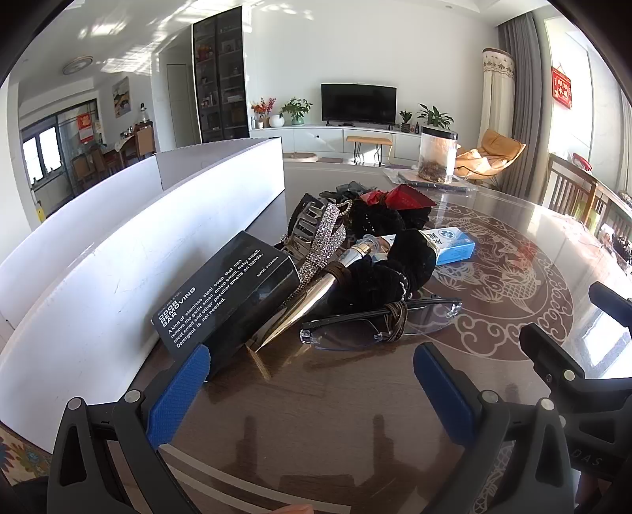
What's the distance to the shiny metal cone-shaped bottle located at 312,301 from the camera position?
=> 6.6 inches
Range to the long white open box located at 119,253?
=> 4.9 inches
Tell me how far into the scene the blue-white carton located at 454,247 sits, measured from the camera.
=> 9.0 inches
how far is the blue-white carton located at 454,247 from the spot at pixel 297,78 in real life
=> 121.9 inches
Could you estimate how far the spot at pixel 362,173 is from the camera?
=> 19.8 inches
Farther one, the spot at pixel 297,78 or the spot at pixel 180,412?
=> the spot at pixel 297,78
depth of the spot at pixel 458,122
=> 80.7 inches
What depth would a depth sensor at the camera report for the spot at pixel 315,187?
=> 16.8 inches
